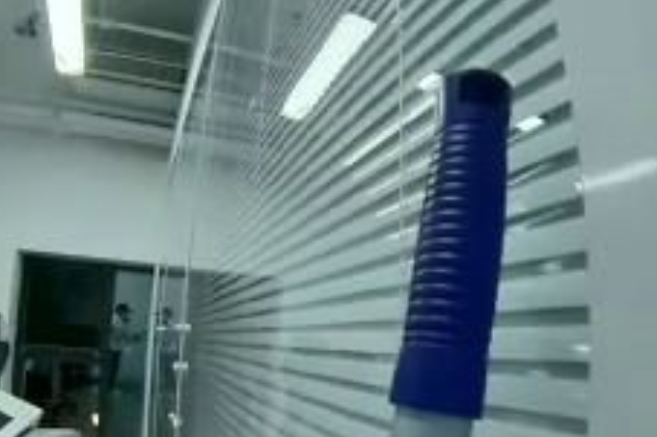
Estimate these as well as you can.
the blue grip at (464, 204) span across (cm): 2.8
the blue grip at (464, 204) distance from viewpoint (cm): 14.1
